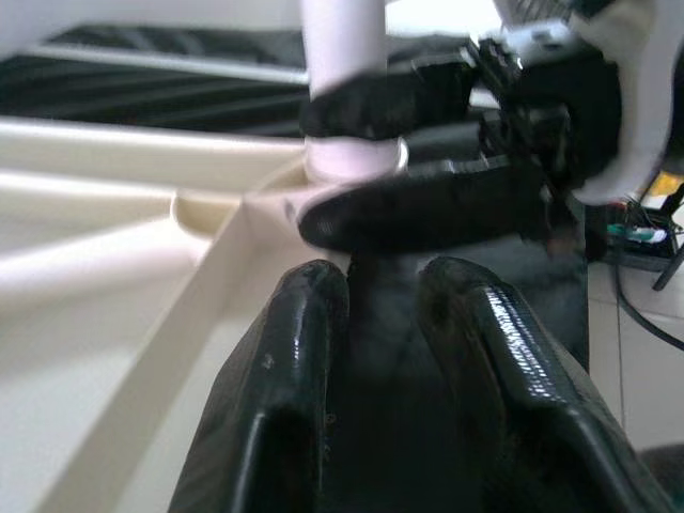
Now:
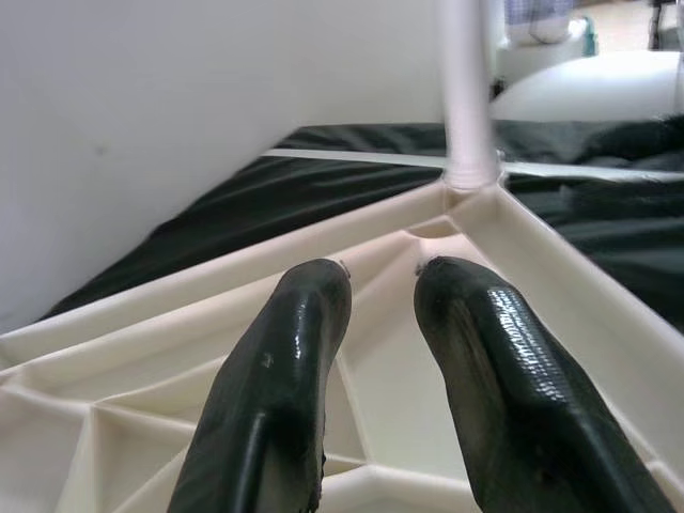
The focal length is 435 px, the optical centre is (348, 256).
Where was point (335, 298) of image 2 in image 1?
on the gripper
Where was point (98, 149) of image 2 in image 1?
out of view
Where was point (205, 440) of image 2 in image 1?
on the gripper
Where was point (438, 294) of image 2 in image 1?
on the gripper
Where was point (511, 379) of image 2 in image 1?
on the gripper
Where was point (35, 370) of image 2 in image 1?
out of view
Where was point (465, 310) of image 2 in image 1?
on the gripper
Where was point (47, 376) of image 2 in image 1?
out of view
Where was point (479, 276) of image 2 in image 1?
on the gripper
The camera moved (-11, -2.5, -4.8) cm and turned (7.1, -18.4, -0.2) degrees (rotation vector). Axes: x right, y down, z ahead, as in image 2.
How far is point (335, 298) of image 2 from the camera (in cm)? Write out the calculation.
Match in image 1: it moves with the camera, so can't triangulate
Estimated depth ≈ 8.5 cm
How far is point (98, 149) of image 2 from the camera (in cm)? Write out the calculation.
Match in image 1: out of view, so can't triangulate
Estimated depth ≈ 39.3 cm
